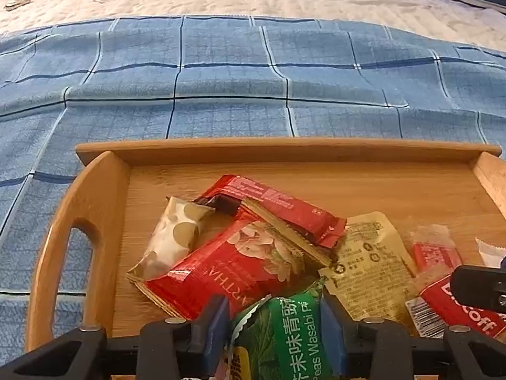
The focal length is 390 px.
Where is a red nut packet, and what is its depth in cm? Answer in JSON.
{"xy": [324, 229], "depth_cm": 23.5}
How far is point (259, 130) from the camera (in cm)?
33.5
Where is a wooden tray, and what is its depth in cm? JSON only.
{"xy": [458, 186], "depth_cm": 30.7}
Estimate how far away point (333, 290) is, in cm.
21.7
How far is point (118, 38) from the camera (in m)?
0.439
